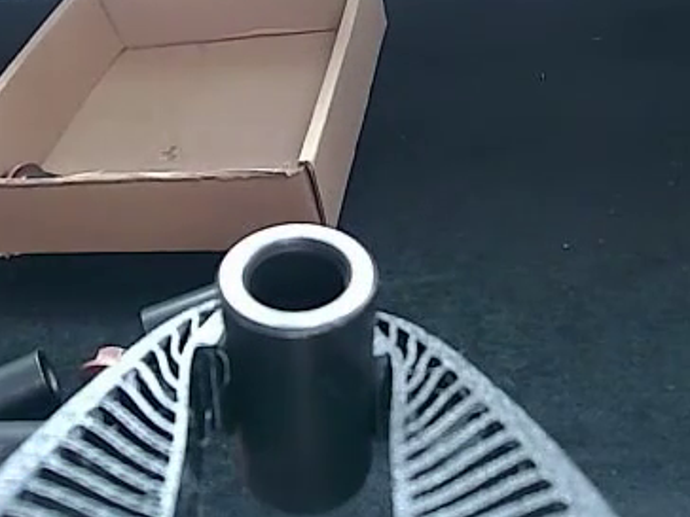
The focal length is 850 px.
Let me know the depth of the sleeve seen at 296,406. Tell me briefly.
4.3 in or so.
Do you know how wide the sleeve seen at 296,406 is? Tell me briefly.
About 0.8 in.
